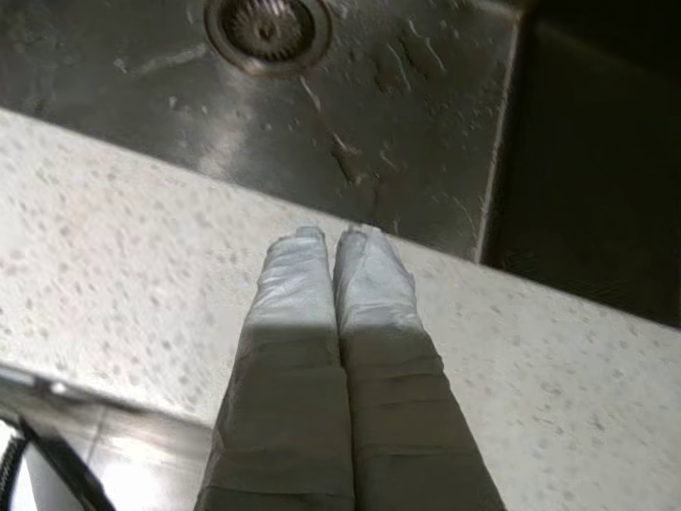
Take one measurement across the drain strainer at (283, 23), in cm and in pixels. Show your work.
True size ≈ 11.5 cm
Endpoints: (206, 23), (328, 23)
Size in pixels = 328 − 206 = 122 px
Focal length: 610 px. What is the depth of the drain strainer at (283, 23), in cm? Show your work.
Distance from the camera = focal length × true size / size in pixels = 610 × 11.5 / 122 = 57.5 cm
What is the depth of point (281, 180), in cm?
51.2
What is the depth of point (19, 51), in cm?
51.8
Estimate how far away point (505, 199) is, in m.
0.52
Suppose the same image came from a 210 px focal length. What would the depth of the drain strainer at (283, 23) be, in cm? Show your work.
Distance from the camera = focal length × true size / size in pixels = 210 × 11.5 / 122 = 19.8 cm
